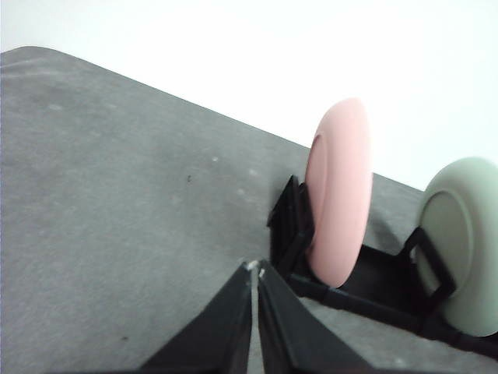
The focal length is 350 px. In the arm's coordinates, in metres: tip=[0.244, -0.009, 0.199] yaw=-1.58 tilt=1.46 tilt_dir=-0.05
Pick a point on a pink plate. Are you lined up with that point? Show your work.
Pink plate: pixel (338, 171)
Spot straight below the gripper: below the picture
Gap right in the picture ≈ 0.082 m
Gap up in the picture ≈ 0.180 m
Picture right, in the arm's axes = (cos(yaw), sin(yaw)) = (cos(-1.58), sin(-1.58)) = (-0.009, -1.000)
Picture up, in the arm's axes = (-sin(yaw), cos(yaw)) = (1.000, -0.009)
Move = gap right * picture right + gap up * picture up = 0.082 * (-0.009, -1.000) + 0.180 * (1.000, -0.009) = (0.179, -0.084) m
Goal = tip + move = (0.244, -0.009) + (0.179, -0.084) = (0.423, -0.093) m
Length of the move = sqrt(0.179^2 + (-0.084)^2) = 0.198 m
Lined up (within 0.02 m)? 0.198 >= 0.02, so no
